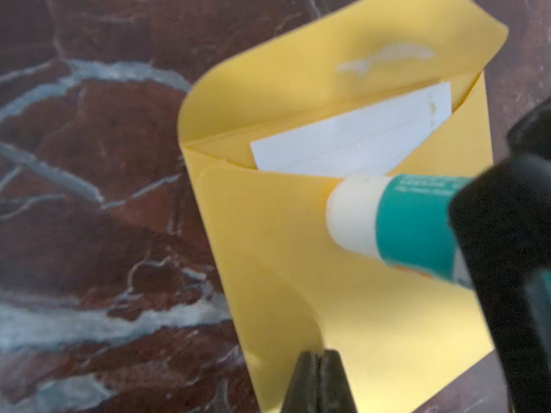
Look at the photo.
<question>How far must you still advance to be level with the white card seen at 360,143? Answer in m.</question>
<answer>0.032 metres.</answer>
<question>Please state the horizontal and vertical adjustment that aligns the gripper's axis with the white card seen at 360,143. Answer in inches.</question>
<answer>Right 0.5 inches, up 2.2 inches.</answer>
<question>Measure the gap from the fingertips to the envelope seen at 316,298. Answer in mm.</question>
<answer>19 millimetres.</answer>
